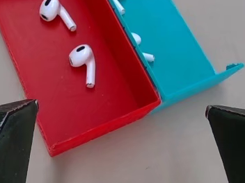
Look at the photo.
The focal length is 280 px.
1. checking depth order, the surface at (97, 157) or the blue tray at (177, 51) nearer the camera?
The surface at (97, 157)
2. Depth reading at the surface at (88, 20)? A rough figure will do.
22 cm
3. From this vantage point, how far off is the surface at (142, 21)? A rough figure will do.
24 cm
4. Estimate the true distance between the surface at (172, 86) and the blue tray at (177, 51). A rough figure will do.
3 cm
5. the surface at (172, 86) further from lens than the surface at (220, 42)
True or false?
False
